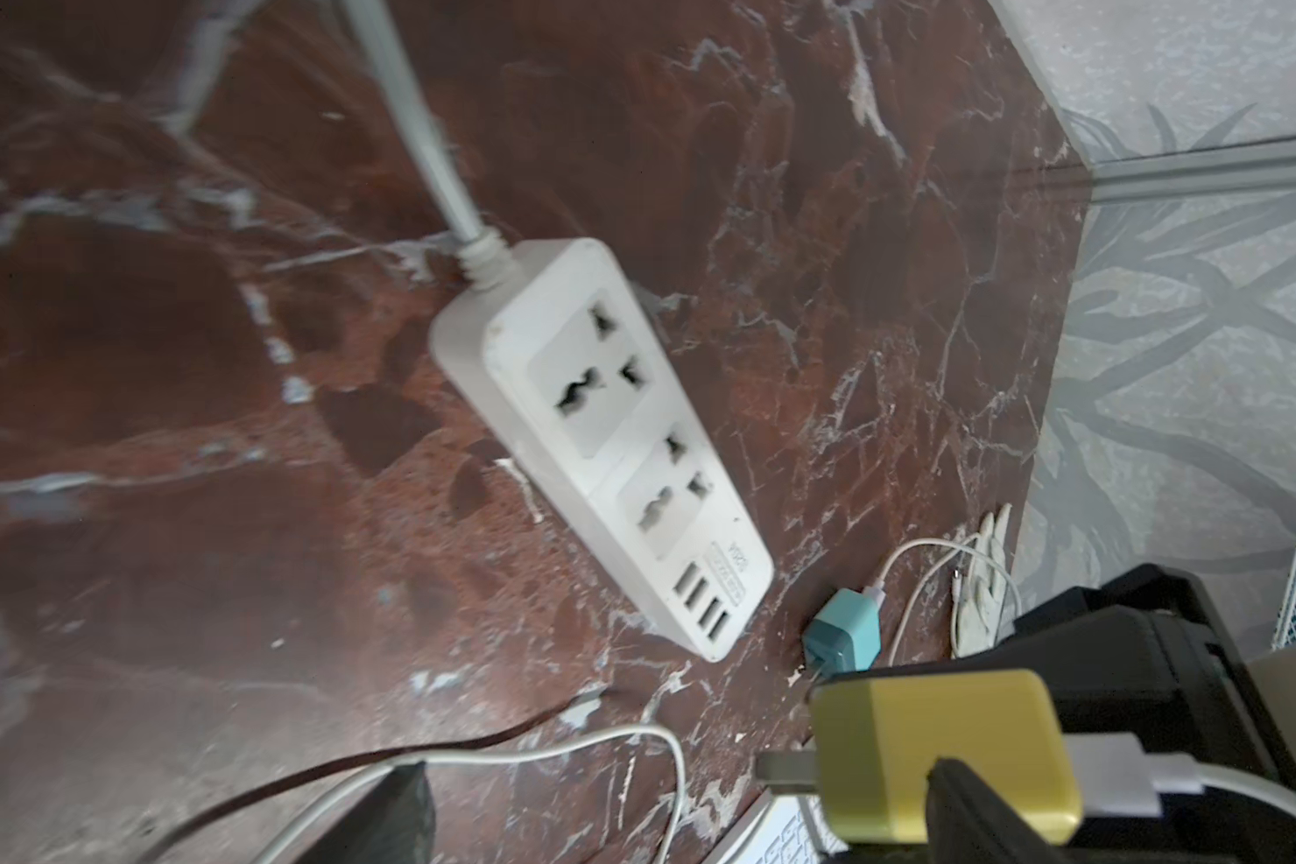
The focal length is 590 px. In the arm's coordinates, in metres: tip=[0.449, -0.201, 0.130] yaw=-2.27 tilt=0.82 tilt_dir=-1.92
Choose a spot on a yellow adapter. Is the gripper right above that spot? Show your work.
Yellow adapter: at (888, 726)
Spot straight below the gripper: (404, 581)
Offset right in the image ≈ 0.044 m
Offset up in the image ≈ -0.005 m
Image right, in the arm's axes = (cos(yaw), sin(yaw)) = (cos(-2.27), sin(-2.27)) = (-0.644, -0.765)
Image up, in the arm's axes = (-sin(yaw), cos(yaw)) = (0.765, -0.644)
Move = offset right × image right + offset up × image up = 0.044 × (-0.644, -0.765) + (-0.005) × (0.765, -0.644) = (-0.032, -0.030) m
Goal = tip + move = (0.449, -0.201) + (-0.032, -0.030) = (0.417, -0.231) m
Length of the move = √((-0.032)² + (-0.030)²) = 0.044 m
Lined up (within 0.02 m)? 0.044 ≥ 0.02, so no
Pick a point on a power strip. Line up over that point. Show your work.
Power strip: at (550, 349)
Spot straight below the gripper: (404, 581)
Offset right in the image ≈ 0.032 m
Offset up in the image ≈ 0.062 m
Image right, in the arm's axes = (cos(yaw), sin(yaw)) = (cos(-2.27), sin(-2.27)) = (-0.644, -0.765)
Image up, in the arm's axes = (-sin(yaw), cos(yaw)) = (0.765, -0.644)
Move = offset right × image right + offset up × image up = 0.032 × (-0.644, -0.765) + 0.062 × (0.765, -0.644) = (0.027, -0.064) m
Goal = tip + move = (0.449, -0.201) + (0.027, -0.064) = (0.476, -0.265) m
Length of the move = √(0.027² + (-0.064)²) = 0.069 m
Lined up to begin with (within 0.02 m)? 0.069 ≥ 0.02, so no
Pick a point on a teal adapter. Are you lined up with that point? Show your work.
Teal adapter: at (841, 634)
Spot straight below the gripper: (404, 581)
Offset right in the image ≈ 0.219 m
Offset up in the image ≈ -0.091 m
Image right, in the arm's axes = (cos(yaw), sin(yaw)) = (cos(-2.27), sin(-2.27)) = (-0.644, -0.765)
Image up, in the arm's axes = (-sin(yaw), cos(yaw)) = (0.765, -0.644)
Move = offset right × image right + offset up × image up = 0.219 × (-0.644, -0.765) + (-0.091) × (0.765, -0.644) = (-0.211, -0.109) m
Goal = tip + move = (0.449, -0.201) + (-0.211, -0.109) = (0.238, -0.310) m
Length of the move = √((-0.211)² + (-0.109)²) = 0.237 m
Lined up (within 0.02 m)? 0.237 ≥ 0.02, so no
